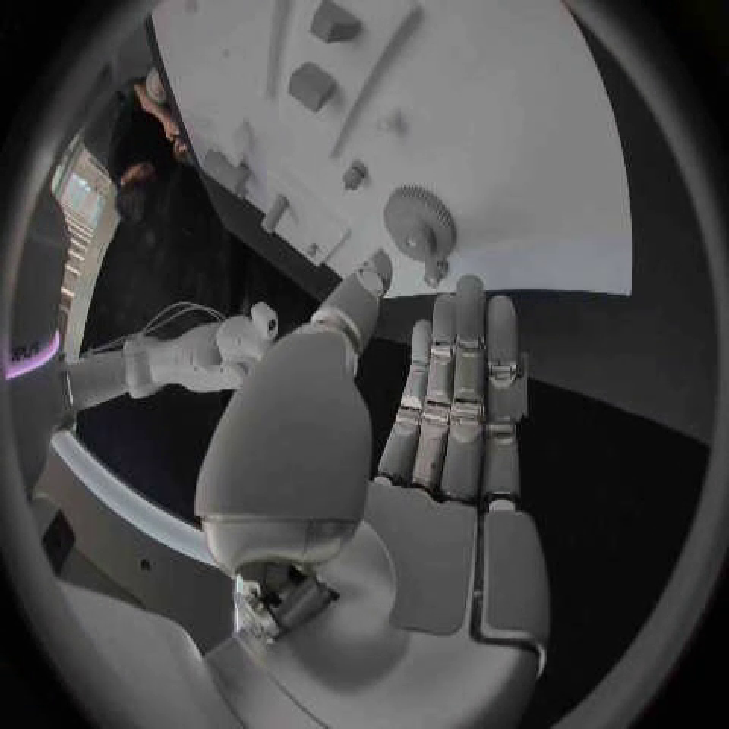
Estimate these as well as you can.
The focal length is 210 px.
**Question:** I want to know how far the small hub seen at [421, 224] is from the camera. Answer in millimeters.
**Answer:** 133 mm.

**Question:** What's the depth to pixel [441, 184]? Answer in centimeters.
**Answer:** 11.2 cm.

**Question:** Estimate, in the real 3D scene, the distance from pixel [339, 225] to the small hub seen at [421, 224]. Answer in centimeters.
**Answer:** 11.3 cm.

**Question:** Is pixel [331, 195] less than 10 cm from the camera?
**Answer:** No.

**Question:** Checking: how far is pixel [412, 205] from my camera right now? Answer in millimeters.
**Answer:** 127 mm.

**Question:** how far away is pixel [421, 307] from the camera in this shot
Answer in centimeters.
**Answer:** 30.3 cm.

